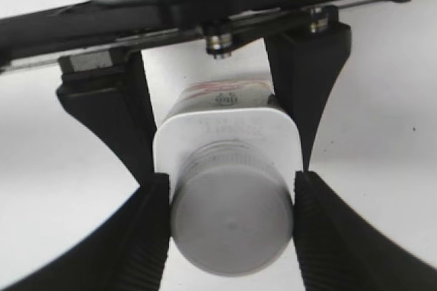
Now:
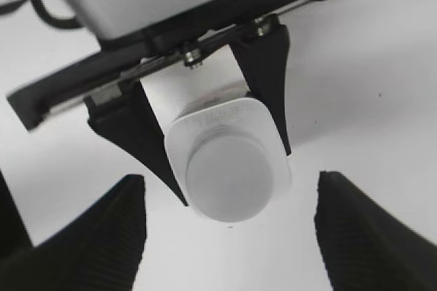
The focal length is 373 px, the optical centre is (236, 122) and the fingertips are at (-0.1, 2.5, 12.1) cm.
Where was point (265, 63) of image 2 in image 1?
[312, 73]
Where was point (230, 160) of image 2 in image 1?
[238, 198]
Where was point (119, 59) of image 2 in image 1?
[117, 22]
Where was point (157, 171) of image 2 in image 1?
[133, 167]
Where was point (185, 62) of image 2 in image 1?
[208, 47]
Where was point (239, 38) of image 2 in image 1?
[285, 30]
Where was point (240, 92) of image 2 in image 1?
[263, 93]
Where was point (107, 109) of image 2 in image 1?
[88, 80]
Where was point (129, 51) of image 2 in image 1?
[133, 15]
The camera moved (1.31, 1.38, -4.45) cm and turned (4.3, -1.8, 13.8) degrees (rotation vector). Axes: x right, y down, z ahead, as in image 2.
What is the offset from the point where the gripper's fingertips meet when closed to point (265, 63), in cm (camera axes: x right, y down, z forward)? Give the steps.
In image 1: (312, 73)
Lens distortion: small
With the camera's turn undone = (312, 73) rotated by (-4.3, 1.8, -13.8) degrees = (313, 83)
Shift in x = 313 - 265 = 48 px
Pixels from centre = 313 - 236 = 77 px
Depth = (focal length * move right - pixels from centre * move ahead) / shift = (373 * 1.31 - 77 * (-4.45)) / 48 = (488.63 - (-342.65)) / 48 = 831.28 / 48 = 17.3 cm
Right of the camera = (x - centre x) * depth / focal length = (265 - 236) * 17.3 / 373 = 1.3 cm
Down from the camera = (y - centre y) * depth / focal length = (63 - 122) * 17.3 / 373 = -2.7 cm
From the fingertips = (right, down, depth) - fingertips = (1.3, -2.7, 17.3) - (-0.1, 2.5, 12.1) = (1.4, -5.2, 5.2) cm
Between the fingers? no
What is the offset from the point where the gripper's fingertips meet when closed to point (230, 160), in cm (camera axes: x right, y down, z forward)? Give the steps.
In image 1: (238, 198)
Lens distortion: small
With the camera's turn undone = (238, 198) rotated by (-4.3, 1.8, -13.8) degrees = (272, 223)
Shift in y = 223 - 160 = 63 px
Pixels from centre = 223 - 122 = 101 px
Depth = (focal length * move down - pixels from centre * move ahead) / shift = (373 * 1.38 - 101 * (-4.45)) / 63 = (514.74 - (-449.45)) / 63 = 964.19 / 63 = 15.3 cm
Right of the camera = (x - centre x) * depth / focal length = (230 - 236) * 15.3 / 373 = -0.2 cm
Down from the camera = (y - centre y) * depth / focal length = (160 - 122) * 15.3 / 373 = 1.6 cm
From the fingertips = (right, down, depth) - fingertips = (-0.2, 1.6, 15.3) - (-0.1, 2.5, 12.1) = (-0.1, -0.9, 3.2) cm
Between the fingers? no
